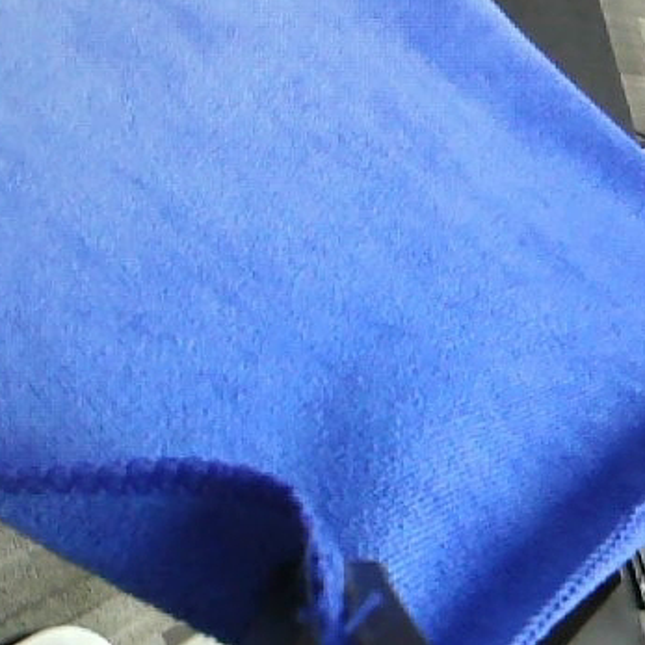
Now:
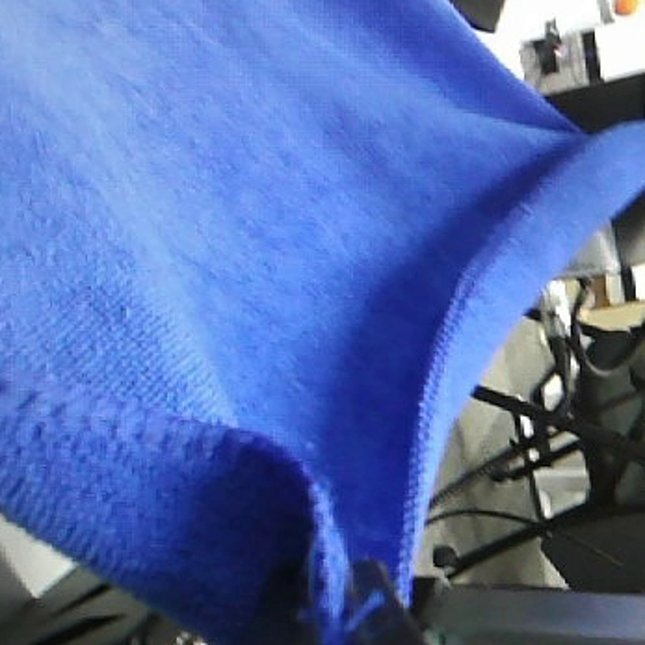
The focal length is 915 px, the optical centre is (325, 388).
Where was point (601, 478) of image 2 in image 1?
out of view
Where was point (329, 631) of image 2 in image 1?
on the gripper
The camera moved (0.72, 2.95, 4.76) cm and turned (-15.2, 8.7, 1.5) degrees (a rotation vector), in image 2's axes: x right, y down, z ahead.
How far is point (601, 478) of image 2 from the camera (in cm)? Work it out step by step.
Match in image 1: out of view, so can't triangulate
Depth ≈ 214.3 cm
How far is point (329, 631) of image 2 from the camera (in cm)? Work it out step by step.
Match in image 1: it moves with the camera, so can't triangulate
Depth ≈ 9.8 cm
